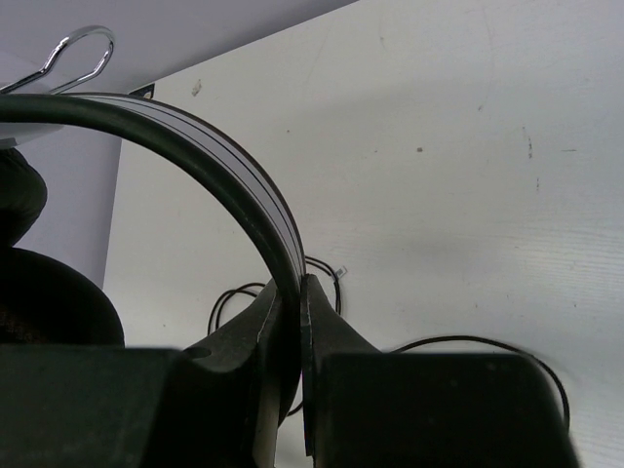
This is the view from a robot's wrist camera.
Prompt: Guess how far pixel <500, 16> is from the lens. Roughly is fine. Reply in plain English.
Response: I'd say 40 cm.

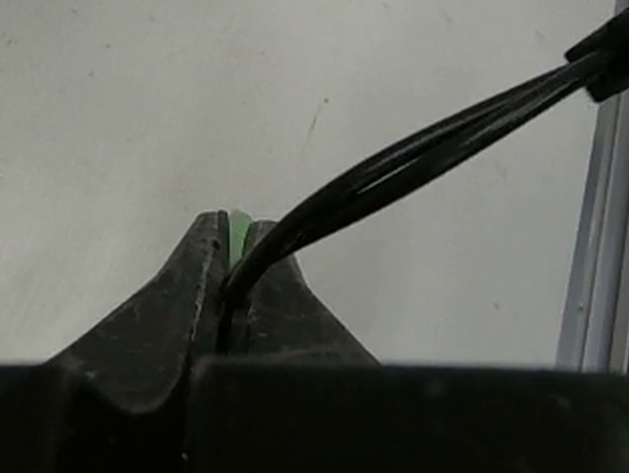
Prompt: Guess how far pixel <230, 38> is from the lens. Roughly is fine. Reply in plain English.
Response: I'd say 32 cm.

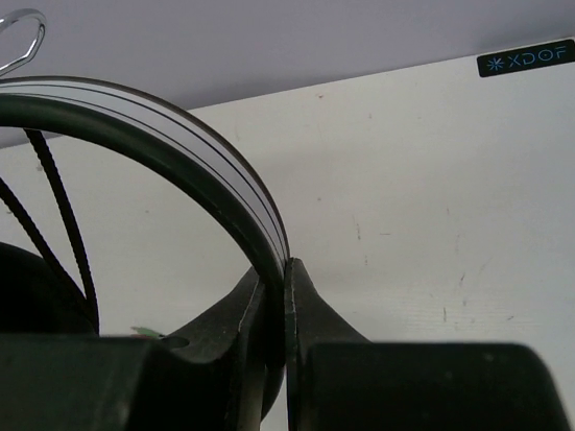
Prompt: Guess how far pixel <528, 53> is from the lens. Roughly is fine. Reply in plain English.
Response: I'd say 50 cm.

